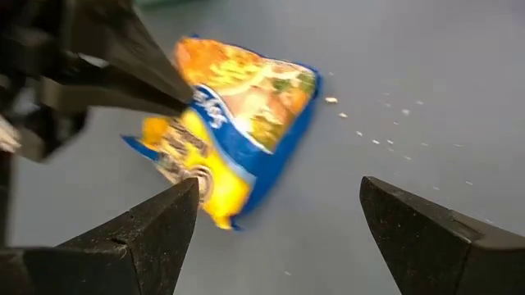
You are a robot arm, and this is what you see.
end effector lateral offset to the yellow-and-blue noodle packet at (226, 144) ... Left 0.03 metres.
